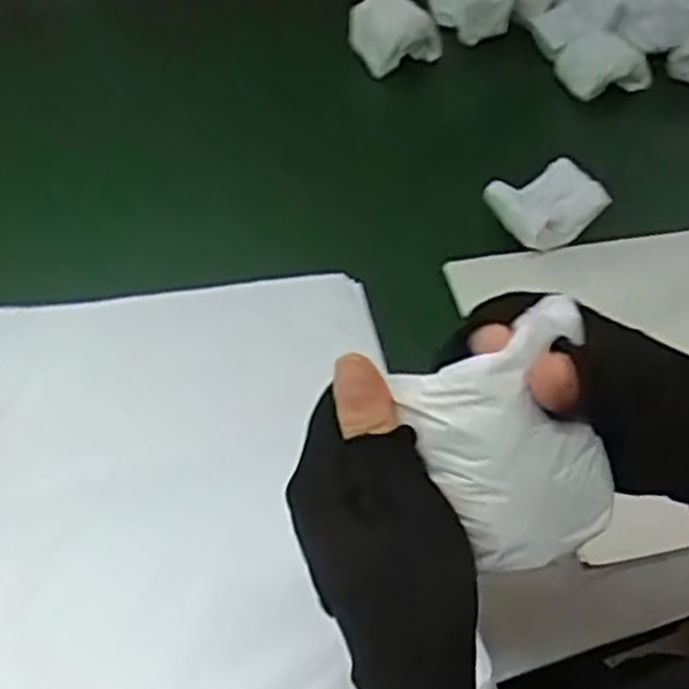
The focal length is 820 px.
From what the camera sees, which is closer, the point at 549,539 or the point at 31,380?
the point at 549,539

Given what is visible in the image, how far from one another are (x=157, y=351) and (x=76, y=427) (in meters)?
0.091

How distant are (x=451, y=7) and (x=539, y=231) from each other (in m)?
0.501

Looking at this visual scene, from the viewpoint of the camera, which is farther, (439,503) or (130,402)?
(130,402)

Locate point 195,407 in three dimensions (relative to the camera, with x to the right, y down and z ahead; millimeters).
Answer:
(-124, 52, 689)

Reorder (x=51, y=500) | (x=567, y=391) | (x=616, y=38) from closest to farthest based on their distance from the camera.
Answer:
(x=567, y=391) → (x=51, y=500) → (x=616, y=38)

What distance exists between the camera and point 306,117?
4.243 feet

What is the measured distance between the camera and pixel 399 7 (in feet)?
3.355

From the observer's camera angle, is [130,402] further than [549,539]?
Yes

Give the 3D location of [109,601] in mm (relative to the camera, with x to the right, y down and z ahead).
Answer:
(-170, 185, 597)

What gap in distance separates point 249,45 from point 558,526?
112.3cm

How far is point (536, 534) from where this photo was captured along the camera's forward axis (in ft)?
0.963

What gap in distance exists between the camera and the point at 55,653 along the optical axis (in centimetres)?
55.9

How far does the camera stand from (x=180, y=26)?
1347 millimetres

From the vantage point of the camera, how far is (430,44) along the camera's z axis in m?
1.026

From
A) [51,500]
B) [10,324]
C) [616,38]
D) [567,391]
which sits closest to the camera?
[567,391]

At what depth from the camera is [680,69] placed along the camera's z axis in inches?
37.84

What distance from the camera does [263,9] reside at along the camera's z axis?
3.959 feet

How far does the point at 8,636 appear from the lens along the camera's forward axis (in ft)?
1.812

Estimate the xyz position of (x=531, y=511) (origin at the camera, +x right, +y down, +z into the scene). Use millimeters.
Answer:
(66, 59, 290)

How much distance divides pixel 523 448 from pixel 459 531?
3.9 centimetres

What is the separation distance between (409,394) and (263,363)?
416 millimetres

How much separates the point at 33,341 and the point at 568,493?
53.2 cm
